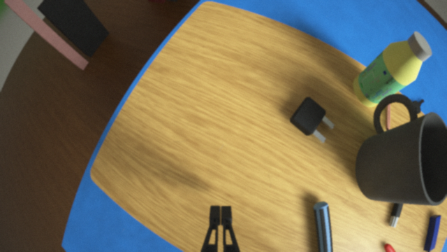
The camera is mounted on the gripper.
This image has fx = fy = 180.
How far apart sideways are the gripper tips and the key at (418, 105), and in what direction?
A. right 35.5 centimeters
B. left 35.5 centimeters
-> A
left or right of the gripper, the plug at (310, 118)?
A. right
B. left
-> A
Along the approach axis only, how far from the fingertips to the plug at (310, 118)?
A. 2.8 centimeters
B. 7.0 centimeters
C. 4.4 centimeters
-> C
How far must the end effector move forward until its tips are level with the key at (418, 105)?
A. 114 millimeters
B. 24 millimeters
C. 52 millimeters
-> C
